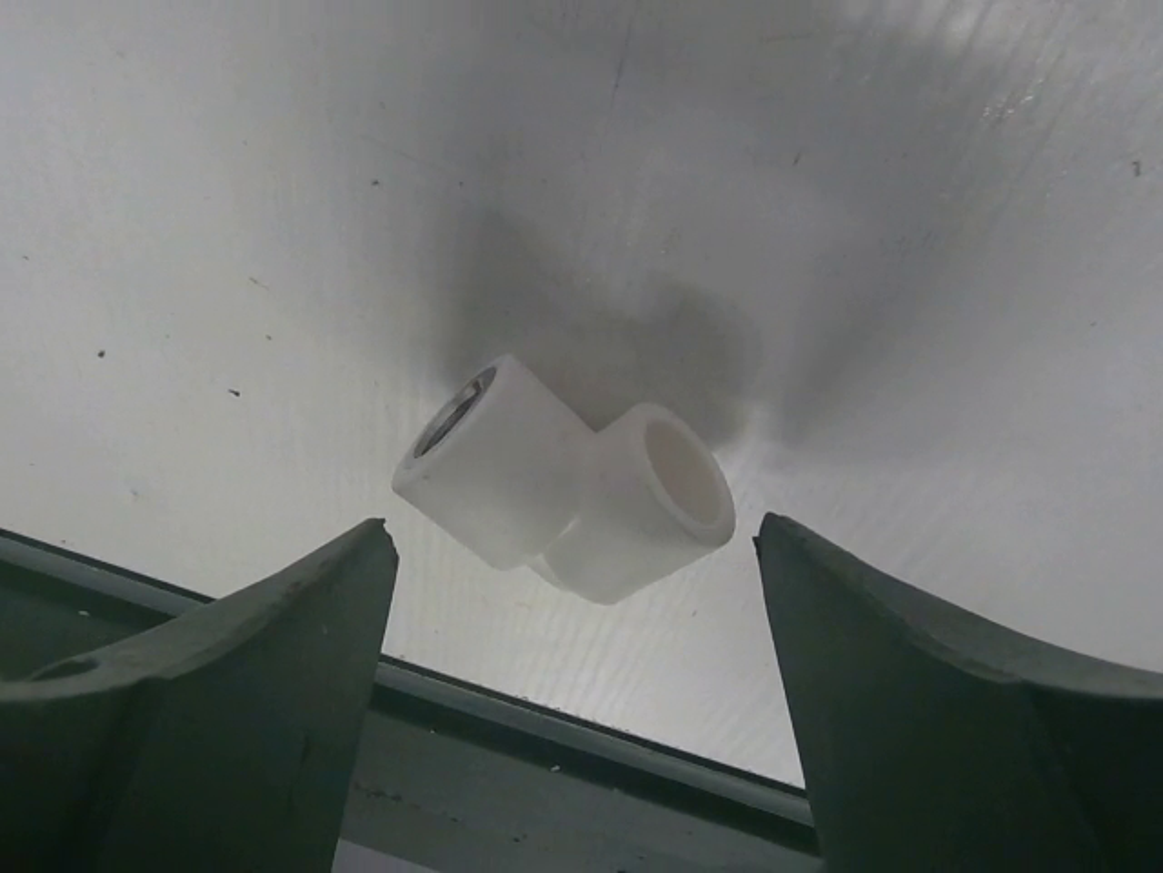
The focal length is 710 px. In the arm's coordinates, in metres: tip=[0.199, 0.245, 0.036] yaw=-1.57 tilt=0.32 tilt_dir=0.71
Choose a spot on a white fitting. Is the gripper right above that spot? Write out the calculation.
White fitting: pixel (607, 510)
Going straight down, the gripper lands at: (576, 529)
Offset right in the image ≈ 0.007 m
Offset up in the image ≈ 0.012 m
Image right, in the arm's axes = (cos(yaw), sin(yaw)) = (cos(-1.57), sin(-1.57)) = (0.001, -1.000)
Image up, in the arm's axes = (-sin(yaw), cos(yaw)) = (1.000, 0.001)
Move = offset right × image right + offset up × image up = 0.007 × (0.001, -1.000) + 0.012 × (1.000, 0.001) = (0.012, -0.007) m
New position = tip + move = (0.199, 0.245) + (0.012, -0.007) = (0.211, 0.238) m
Distance to move = √(0.012² + (-0.007)²) = 0.014 m
Lined up (within 0.02 m)? 0.014 < 0.02, so yes
